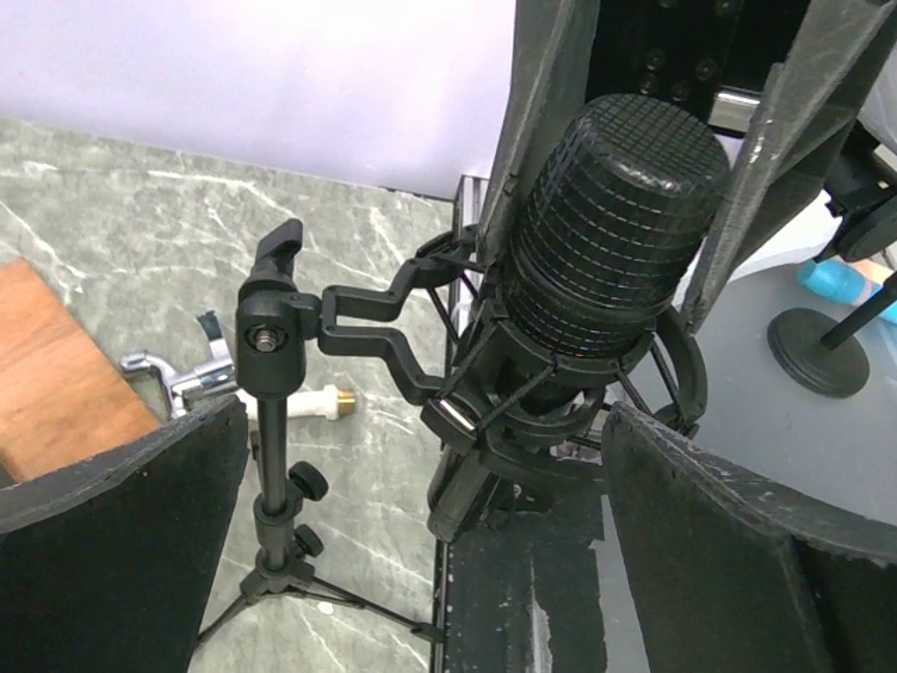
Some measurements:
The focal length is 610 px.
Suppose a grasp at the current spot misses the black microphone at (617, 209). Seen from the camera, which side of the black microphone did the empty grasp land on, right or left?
left

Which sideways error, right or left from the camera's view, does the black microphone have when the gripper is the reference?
right

